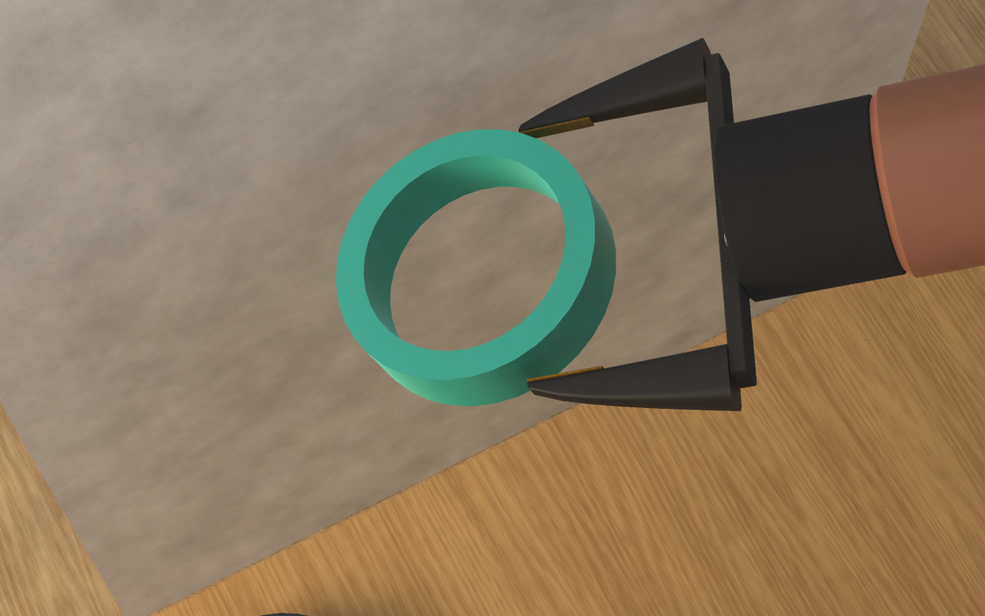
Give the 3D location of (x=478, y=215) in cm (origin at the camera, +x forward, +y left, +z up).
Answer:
(138.0, 0.9, 6.0)

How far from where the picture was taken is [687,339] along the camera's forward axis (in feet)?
5.866

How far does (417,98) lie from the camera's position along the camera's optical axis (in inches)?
47.65

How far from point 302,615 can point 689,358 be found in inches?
14.52

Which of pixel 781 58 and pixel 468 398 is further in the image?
pixel 781 58

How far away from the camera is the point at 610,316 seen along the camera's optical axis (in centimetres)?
165.4

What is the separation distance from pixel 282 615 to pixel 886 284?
35.7 cm

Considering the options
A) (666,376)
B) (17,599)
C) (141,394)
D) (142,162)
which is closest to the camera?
(666,376)

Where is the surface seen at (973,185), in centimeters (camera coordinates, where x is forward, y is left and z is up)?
(66.9, -15.2, 3.8)

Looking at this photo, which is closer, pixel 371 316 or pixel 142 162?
pixel 371 316

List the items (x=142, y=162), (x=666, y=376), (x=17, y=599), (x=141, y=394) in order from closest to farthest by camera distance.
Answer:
(x=666, y=376) → (x=142, y=162) → (x=141, y=394) → (x=17, y=599)

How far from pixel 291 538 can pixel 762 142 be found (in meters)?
1.086

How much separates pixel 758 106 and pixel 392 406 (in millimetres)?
360

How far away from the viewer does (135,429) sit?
1402 mm

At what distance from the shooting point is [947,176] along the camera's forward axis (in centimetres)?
67.0

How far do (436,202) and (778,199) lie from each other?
0.478 ft

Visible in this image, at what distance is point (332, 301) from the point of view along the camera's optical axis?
54.47 inches

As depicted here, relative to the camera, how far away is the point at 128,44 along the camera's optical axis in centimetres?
102.6

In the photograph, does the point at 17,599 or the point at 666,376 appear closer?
the point at 666,376

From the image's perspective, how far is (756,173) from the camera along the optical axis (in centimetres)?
69.2

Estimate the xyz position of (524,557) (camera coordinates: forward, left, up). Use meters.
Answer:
(1.045, -0.016, -0.123)

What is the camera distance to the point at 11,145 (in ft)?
3.445

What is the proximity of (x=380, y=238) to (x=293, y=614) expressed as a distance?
30.2 cm
